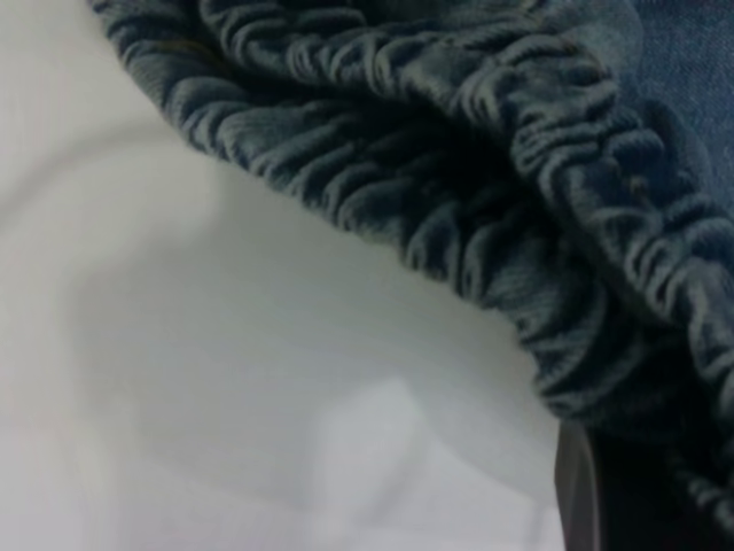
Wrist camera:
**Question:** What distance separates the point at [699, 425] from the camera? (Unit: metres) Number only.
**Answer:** 0.106

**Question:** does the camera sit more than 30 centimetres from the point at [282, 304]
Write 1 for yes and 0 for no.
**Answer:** 0

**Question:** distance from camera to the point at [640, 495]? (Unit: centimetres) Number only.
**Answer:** 9.1

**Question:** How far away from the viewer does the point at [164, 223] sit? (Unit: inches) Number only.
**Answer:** 6.8

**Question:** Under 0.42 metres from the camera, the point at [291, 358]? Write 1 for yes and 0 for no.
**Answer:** 1

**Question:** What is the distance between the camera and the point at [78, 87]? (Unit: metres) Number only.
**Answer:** 0.164

